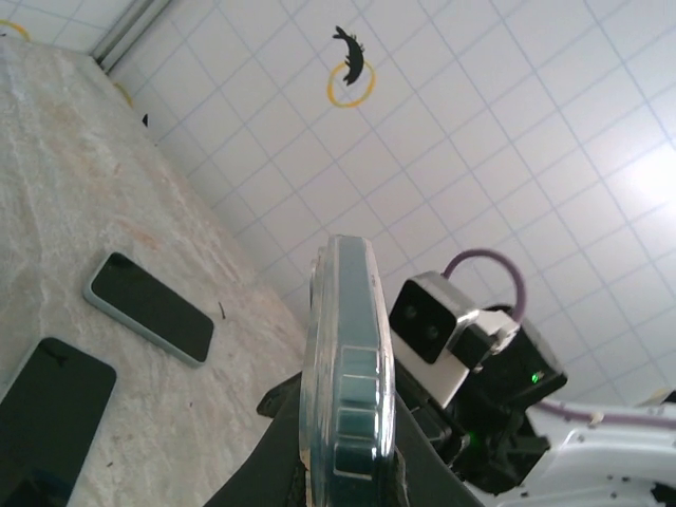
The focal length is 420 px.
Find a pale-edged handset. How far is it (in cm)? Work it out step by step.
Position in the image: (150, 307)
Edge pixels: (96, 272), (209, 347)
Size in the image = sqrt((209 - 96)**2 + (347 - 272)**2) = 136 px
Real size ~ 14.5 cm
Depth = focal length * real size / size in the image = 420 * 14.5 / 136 = 44.8 cm
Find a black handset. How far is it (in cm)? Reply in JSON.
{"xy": [48, 414], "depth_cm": 30.2}
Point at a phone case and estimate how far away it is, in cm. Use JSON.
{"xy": [349, 359], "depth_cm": 6.9}
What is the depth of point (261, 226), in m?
0.75
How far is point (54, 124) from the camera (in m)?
0.49
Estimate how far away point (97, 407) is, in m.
0.34
